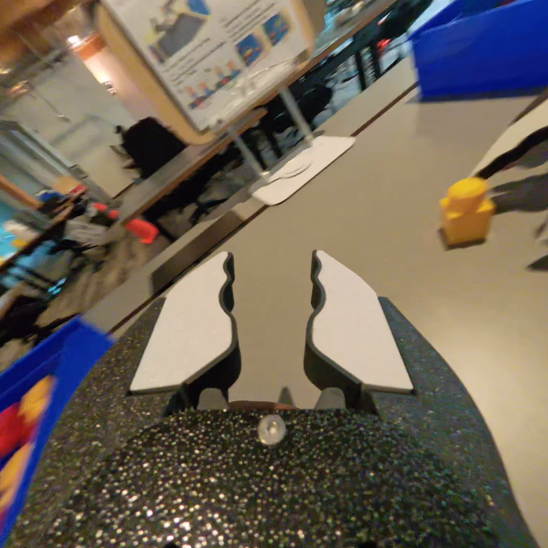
Q1. Can you tell me which is farther away, the surface at (82, 351) or the surface at (470, 354)?
A1. The surface at (82, 351).

Q2. Distance of the surface at (177, 301) from camera < 20 cm?
A2. Yes.

Q3. Is the gap between the camera and the surface at (2, 511) smaller than 10 cm?
A3. No.

